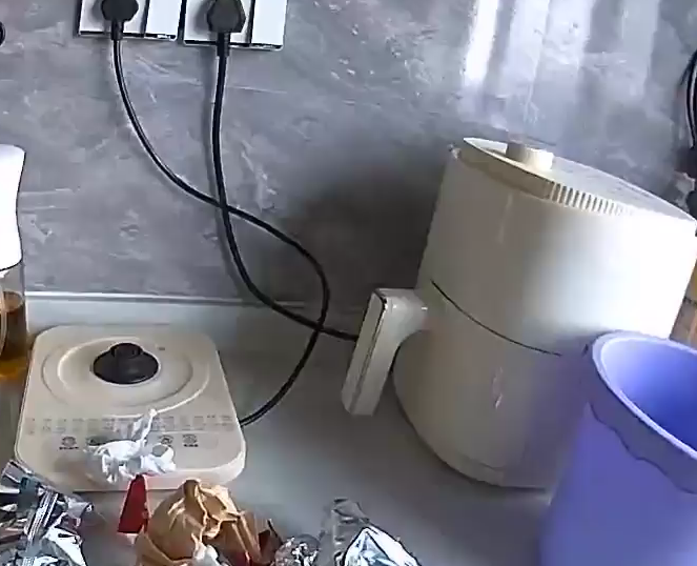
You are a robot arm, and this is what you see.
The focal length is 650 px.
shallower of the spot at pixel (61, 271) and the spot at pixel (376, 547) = the spot at pixel (376, 547)
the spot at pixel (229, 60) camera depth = 54.2 centimeters
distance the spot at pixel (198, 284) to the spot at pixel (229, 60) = 21.6 centimeters
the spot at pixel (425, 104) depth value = 60.5 centimeters
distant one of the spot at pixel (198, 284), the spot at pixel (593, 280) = the spot at pixel (198, 284)
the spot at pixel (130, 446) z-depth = 38.7 centimeters
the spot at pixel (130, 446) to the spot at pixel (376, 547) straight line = 16.8 centimeters
